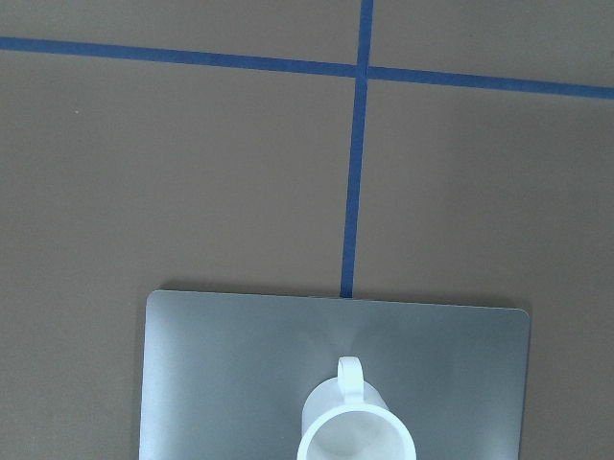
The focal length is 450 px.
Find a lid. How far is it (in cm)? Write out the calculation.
Pixel: (221, 375)
Edges: (144, 374), (523, 391)
Span in pixels = sqrt((523 - 144)^2 + (391 - 374)^2) = 379 px
Actual span ≈ 30.4 cm
Depth = focal length * actual span / span in pixels = 450 * 30.4 / 379 = 36.1 cm
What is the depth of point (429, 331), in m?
0.358
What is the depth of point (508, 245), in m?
0.368
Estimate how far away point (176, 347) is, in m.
0.350
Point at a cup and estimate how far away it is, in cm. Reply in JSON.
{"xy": [358, 437], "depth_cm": 33.8}
